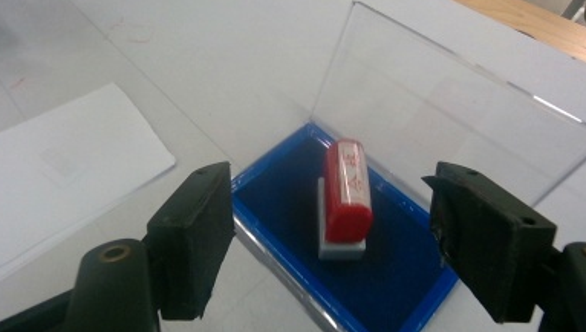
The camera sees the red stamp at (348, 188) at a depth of 15.1 cm.
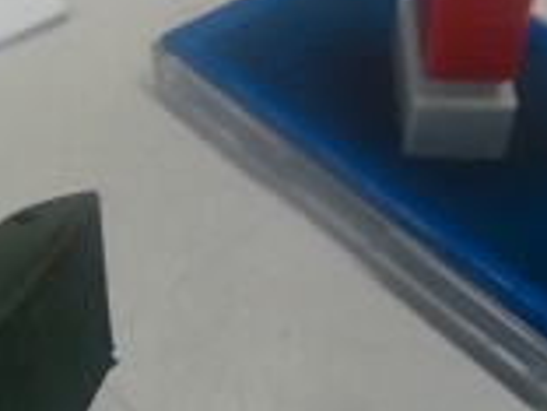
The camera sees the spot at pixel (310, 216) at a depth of 18.4 cm.
